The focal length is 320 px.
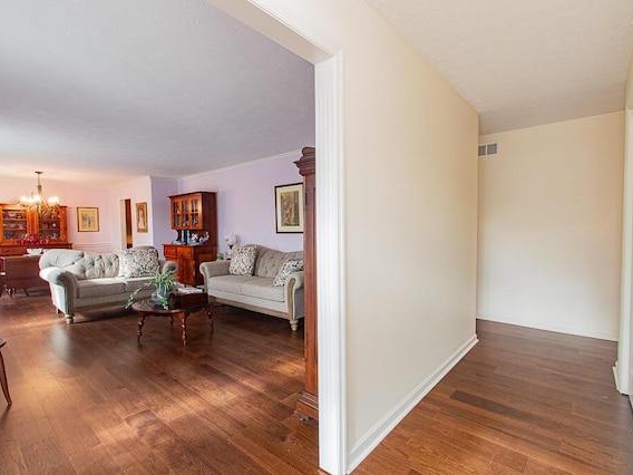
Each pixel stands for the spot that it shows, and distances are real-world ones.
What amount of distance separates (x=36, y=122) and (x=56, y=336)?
2.47 metres

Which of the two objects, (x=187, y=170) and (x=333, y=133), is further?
(x=187, y=170)

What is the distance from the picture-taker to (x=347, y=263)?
1.68 metres

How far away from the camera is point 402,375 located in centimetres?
224

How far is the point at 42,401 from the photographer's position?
2.41 m

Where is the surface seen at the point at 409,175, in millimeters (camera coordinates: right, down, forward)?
(638, -424, 2216)

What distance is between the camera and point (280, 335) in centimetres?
393

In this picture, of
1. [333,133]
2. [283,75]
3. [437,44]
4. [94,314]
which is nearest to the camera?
[333,133]

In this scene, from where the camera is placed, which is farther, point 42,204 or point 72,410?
point 42,204

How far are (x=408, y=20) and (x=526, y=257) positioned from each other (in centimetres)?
339

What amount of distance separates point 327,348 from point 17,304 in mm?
6474

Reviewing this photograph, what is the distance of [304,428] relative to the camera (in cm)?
209

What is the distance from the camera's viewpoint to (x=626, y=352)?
2.48 meters

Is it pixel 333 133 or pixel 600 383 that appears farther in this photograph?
pixel 600 383

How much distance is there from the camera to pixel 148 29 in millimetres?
1911

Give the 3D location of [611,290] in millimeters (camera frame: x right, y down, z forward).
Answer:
(3244, 581, 3570)

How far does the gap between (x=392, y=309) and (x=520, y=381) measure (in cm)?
154

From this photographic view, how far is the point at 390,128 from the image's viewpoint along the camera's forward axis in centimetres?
200

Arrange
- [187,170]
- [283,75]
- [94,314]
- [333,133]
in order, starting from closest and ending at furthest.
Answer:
[333,133], [283,75], [94,314], [187,170]

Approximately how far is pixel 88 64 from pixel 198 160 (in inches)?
136

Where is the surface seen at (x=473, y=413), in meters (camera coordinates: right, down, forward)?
(1.09, 1.22, 2.25)

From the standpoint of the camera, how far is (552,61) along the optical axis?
238 cm

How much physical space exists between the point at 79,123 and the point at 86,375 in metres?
2.66
